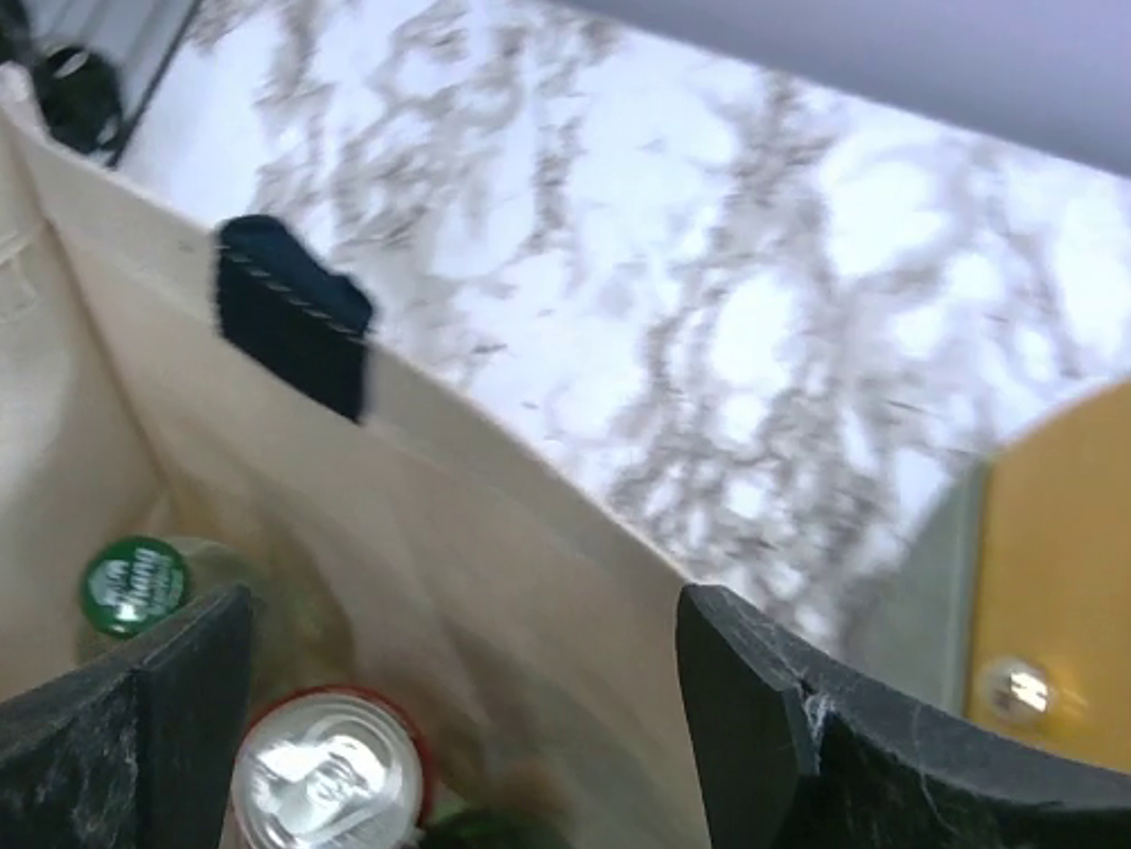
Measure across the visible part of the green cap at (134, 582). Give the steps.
True size ≈ 2.7 cm
Edge pixels: (83, 615), (179, 555)
Apparent size = √((179 − 83)² + (615 − 555)²) = 113 px
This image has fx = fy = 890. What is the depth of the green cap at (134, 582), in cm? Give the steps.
Distance = focal length × true size ÷ apparent size = 890 × 2.7 ÷ 113 = 21.3 cm
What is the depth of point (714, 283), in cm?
49.0
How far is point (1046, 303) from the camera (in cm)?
52.0
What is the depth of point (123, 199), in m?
0.177
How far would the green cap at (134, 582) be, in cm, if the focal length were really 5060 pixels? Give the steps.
Distance = focal length × true size ÷ apparent size = 5060 × 2.7 ÷ 113 = 120.9 cm
